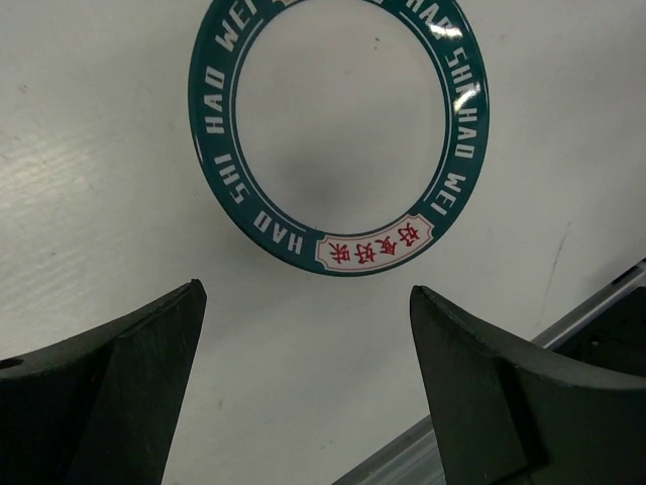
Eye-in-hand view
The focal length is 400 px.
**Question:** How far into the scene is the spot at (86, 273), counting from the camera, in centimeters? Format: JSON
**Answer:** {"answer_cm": 21.9}

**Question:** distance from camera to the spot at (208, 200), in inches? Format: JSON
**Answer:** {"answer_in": 9.3}

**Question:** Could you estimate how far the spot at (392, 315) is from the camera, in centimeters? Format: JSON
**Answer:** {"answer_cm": 29.8}

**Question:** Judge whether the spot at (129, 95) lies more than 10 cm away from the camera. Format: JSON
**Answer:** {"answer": true}

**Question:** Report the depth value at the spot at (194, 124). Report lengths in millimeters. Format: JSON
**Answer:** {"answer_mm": 206}

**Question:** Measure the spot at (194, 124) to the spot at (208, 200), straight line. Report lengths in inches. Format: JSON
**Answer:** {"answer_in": 1.9}

